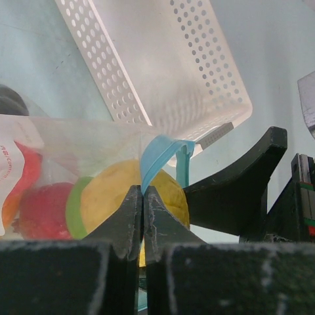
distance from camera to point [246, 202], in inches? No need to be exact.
approx. 8 in
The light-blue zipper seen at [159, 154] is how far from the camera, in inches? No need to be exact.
approx. 6 in
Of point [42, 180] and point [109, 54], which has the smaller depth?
point [42, 180]
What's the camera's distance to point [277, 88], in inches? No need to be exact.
approx. 27 in
